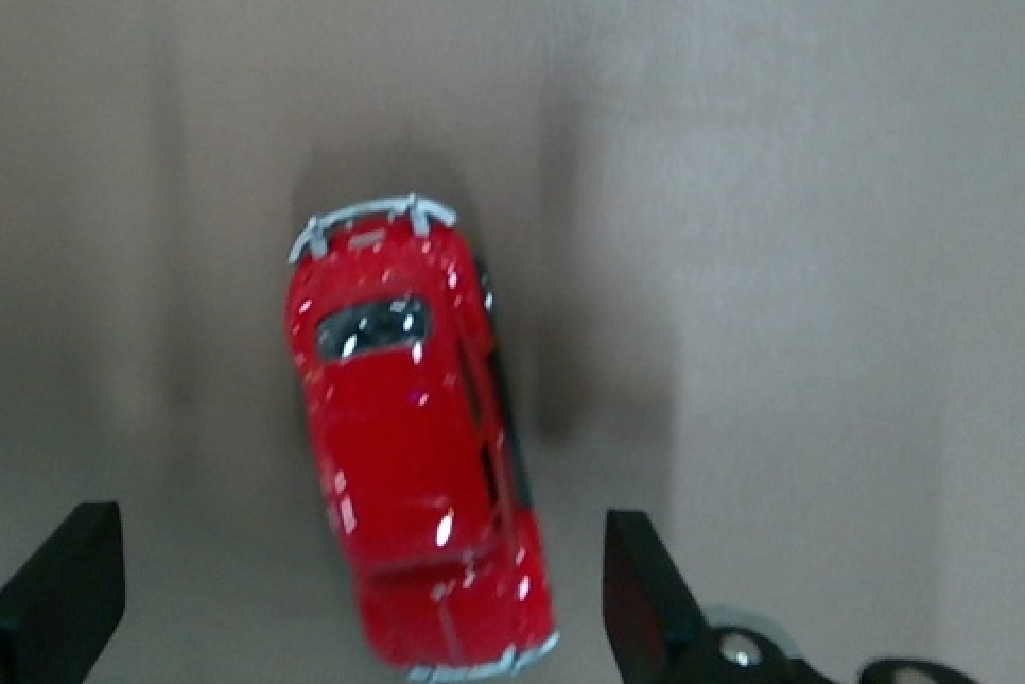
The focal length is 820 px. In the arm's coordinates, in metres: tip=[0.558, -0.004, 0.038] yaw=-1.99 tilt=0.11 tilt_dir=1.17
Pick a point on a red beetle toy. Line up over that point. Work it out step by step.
Red beetle toy: at (389, 292)
Going straight down, the gripper lands at: (373, 523)
Gap right in the picture ≈ 0.002 m
Gap up in the picture ≈ 0.046 m
Picture right, in the arm's axes = (cos(yaw), sin(yaw)) = (cos(-1.99), sin(-1.99)) = (-0.407, -0.913)
Picture up, in the arm's axes = (-sin(yaw), cos(yaw)) = (0.913, -0.407)
Move = gap right · picture right + gap up · picture up = 0.002 · (-0.407, -0.913) + 0.046 · (0.913, -0.407) = (0.041, -0.021) m
New position = tip + move = (0.558, -0.004) + (0.041, -0.021) = (0.599, -0.025) m
Length of the move = √(0.041² + (-0.021)²) = 0.046 m
Lined up already (within 0.02 m)? 0.046 ≥ 0.02, so no
